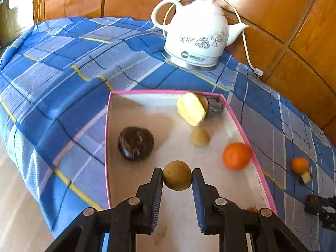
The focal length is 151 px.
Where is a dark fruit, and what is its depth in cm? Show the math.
Location: (135, 142)
Edge pixels: (117, 143), (154, 143)
Span in pixels = 154 − 117 = 37 px
Actual span ≈ 4.3 cm
Distance from the camera = focal length × actual span ÷ span in pixels = 151 × 4.3 ÷ 37 = 17.5 cm
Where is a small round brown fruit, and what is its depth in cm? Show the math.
Location: (177, 175)
Edge pixels: (162, 175), (192, 175)
Span in pixels = 192 − 162 = 30 px
Actual span ≈ 2.3 cm
Distance from the camera = focal length × actual span ÷ span in pixels = 151 × 2.3 ÷ 30 = 11.6 cm
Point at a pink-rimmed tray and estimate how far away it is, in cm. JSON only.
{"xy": [108, 134], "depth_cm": 16.1}
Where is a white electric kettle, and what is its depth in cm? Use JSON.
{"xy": [197, 38], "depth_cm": 27.6}
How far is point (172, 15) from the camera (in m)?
0.423
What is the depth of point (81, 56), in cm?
28.5
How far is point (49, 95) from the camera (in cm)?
18.6
